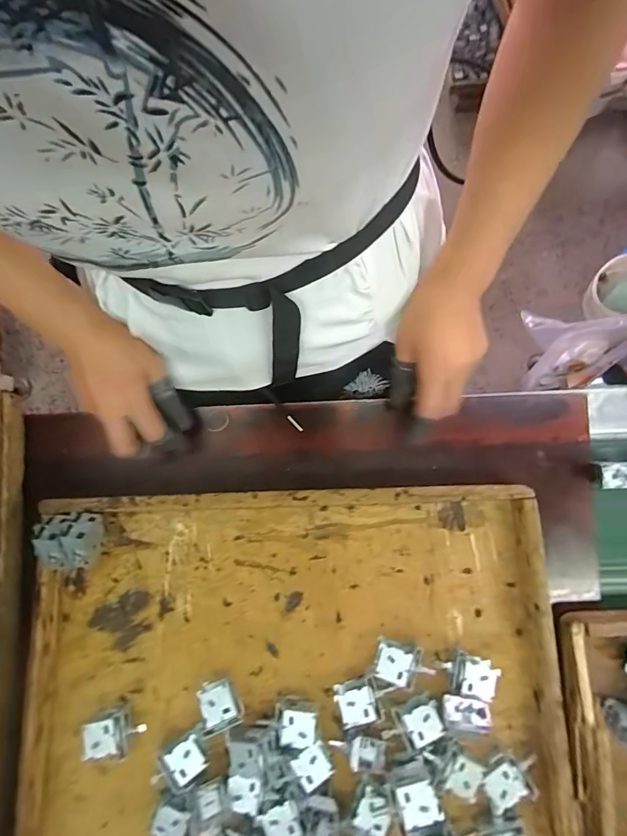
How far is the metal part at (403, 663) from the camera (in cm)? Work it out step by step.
Edge pixels: (372, 671), (435, 671)
True span ~ 6.0 cm
Apparent span = 435 - 372 = 63 px
Focal length ~ 420 px
Depth = focal length * true span / apparent span = 420 * 6.0 / 63 = 40.0 cm
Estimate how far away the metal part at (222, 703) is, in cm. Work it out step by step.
Edge pixels: (211, 681), (224, 730)
True span ~ 4.9 cm
Apparent span = sqrt((224 - 211)**2 + (730 - 681)**2) = 51 px
Depth = focal length * true span / apparent span = 420 * 4.9 / 51 = 40.4 cm
